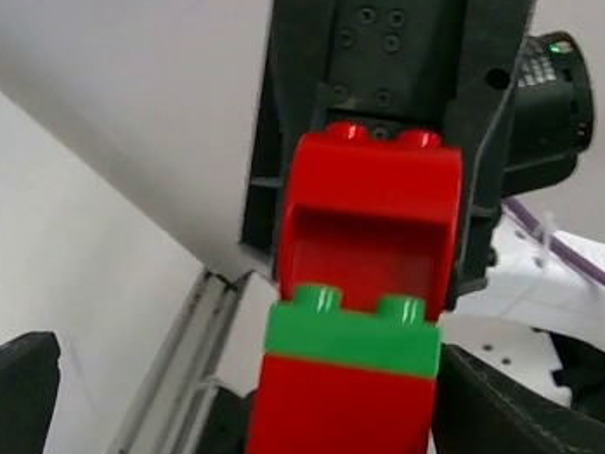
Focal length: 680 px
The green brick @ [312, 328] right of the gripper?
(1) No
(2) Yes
(2)
